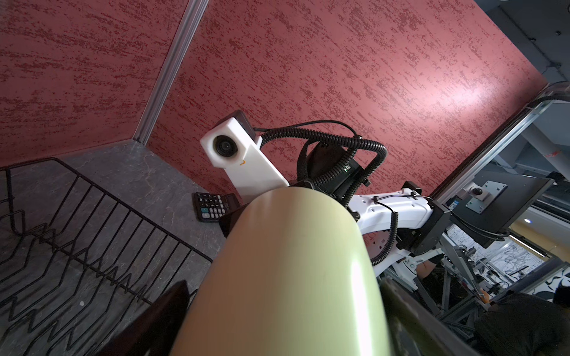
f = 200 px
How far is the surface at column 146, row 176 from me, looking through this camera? 60.6cm
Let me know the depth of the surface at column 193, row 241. 54.0cm
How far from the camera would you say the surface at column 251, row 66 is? 66.5cm
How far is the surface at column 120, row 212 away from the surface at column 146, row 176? 16.0cm
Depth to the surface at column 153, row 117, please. 71.7cm
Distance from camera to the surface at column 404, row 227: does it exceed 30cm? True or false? true
